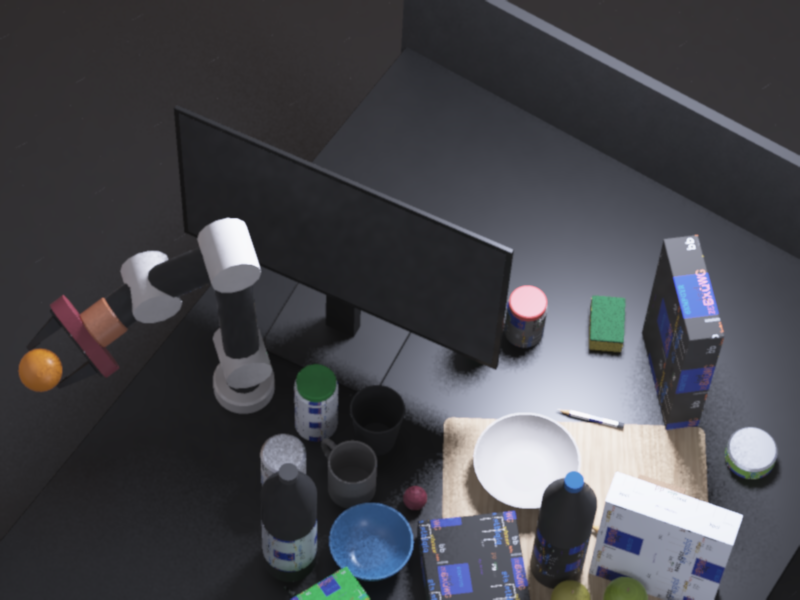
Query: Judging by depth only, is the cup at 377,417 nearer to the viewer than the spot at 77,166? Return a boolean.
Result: True
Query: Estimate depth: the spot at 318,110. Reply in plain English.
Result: Its depth is about 5.24 meters.
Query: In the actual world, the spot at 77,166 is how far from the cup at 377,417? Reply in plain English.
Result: It's about 1.38 meters.
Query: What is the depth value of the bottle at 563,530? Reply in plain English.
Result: Maybe 3.71 meters.
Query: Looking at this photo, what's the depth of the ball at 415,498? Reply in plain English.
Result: I'd estimate 3.93 meters.
